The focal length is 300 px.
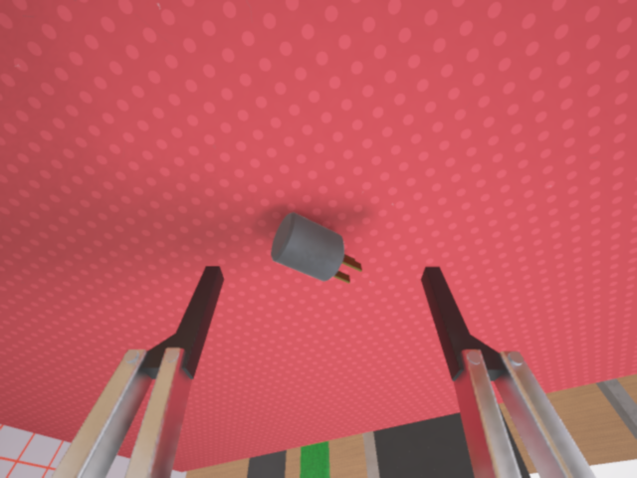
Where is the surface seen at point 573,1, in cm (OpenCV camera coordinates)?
(10.4, -9.6, 12.0)

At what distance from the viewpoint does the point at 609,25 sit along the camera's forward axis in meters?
0.12

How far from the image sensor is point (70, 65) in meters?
0.13

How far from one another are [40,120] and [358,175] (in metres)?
0.17

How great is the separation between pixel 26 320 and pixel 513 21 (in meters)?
0.39

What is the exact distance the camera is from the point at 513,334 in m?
0.28

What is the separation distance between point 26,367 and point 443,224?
425mm

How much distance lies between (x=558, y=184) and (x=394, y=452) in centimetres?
137.8

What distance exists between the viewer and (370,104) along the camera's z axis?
144 millimetres

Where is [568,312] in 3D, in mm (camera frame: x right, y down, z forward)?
(218, 64, 257)

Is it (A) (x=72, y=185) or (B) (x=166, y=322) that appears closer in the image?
(A) (x=72, y=185)

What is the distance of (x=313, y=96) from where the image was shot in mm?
141

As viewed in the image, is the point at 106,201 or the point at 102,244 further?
the point at 102,244

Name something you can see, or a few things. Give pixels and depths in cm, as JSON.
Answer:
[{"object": "charger", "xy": [311, 249], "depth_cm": 16.5}]

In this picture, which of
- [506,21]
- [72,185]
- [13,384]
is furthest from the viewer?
[13,384]

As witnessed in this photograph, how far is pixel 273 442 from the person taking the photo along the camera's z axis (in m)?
0.47

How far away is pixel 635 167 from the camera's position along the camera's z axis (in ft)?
0.55

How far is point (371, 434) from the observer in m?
1.75
